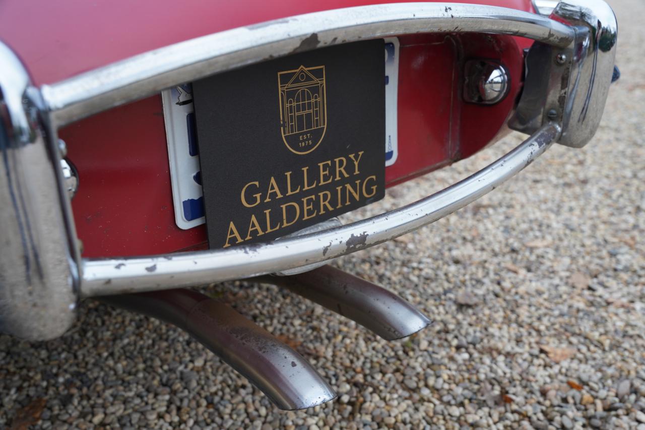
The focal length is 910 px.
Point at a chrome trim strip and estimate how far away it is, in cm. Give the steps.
Pixel: (306, 245)
Opposite edges: (84, 294), (558, 135)
Span in pixels = √((558 − 84)² + (294 − 135)²) = 500 px
Actual span ≈ 53.5 cm
Depth = focal length × actual span / span in pixels = 910 × 53.5 / 500 = 97.4 cm
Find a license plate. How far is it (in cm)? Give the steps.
Pixel: (191, 149)
Opposite edges: (172, 167), (396, 98)
Span in pixels = √((396 − 172)² + (167 − 98)²) = 234 px
Actual span ≈ 26.2 cm
Depth = focal length × actual span / span in pixels = 910 × 26.2 / 234 = 101.9 cm
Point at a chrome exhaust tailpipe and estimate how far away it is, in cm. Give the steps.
Pixel: (235, 345)
Opposite edges: (103, 296), (331, 399)
Span in pixels = √((331 − 103)² + (399 − 296)²) = 250 px
Actual span ≈ 29.9 cm
Depth = focal length × actual span / span in pixels = 910 × 29.9 / 250 = 108.8 cm
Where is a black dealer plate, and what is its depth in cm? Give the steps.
Pixel: (292, 142)
Opposite edges: (206, 216), (382, 61)
Span in pixels = √((382 − 206)² + (216 − 61)²) = 235 px
Actual span ≈ 27.6 cm
Depth = focal length × actual span / span in pixels = 910 × 27.6 / 235 = 106.9 cm
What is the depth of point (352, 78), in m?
1.104
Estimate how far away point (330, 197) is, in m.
1.139
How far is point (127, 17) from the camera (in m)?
0.908
